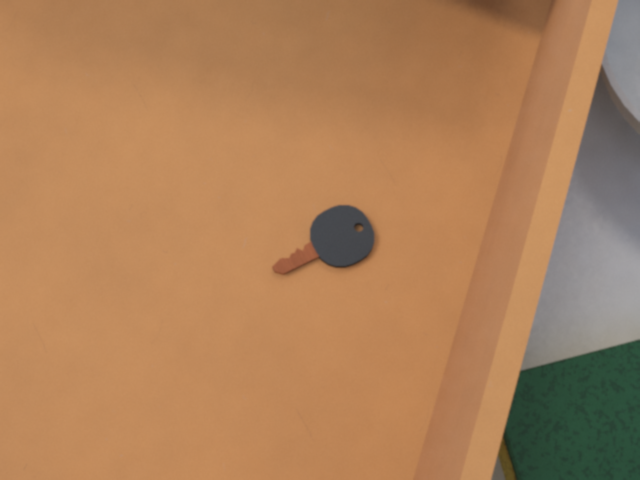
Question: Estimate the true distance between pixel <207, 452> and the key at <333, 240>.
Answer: 4.1 in.

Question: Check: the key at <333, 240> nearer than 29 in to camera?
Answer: Yep.

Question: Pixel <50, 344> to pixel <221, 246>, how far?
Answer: 3.3 in.

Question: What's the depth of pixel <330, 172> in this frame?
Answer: 17.6 in.

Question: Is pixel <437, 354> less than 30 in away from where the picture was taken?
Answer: Yep.

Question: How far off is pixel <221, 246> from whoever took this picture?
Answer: 17.2 in.

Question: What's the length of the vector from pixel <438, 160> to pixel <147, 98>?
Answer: 5.3 in.

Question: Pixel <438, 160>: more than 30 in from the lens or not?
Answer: Nope.

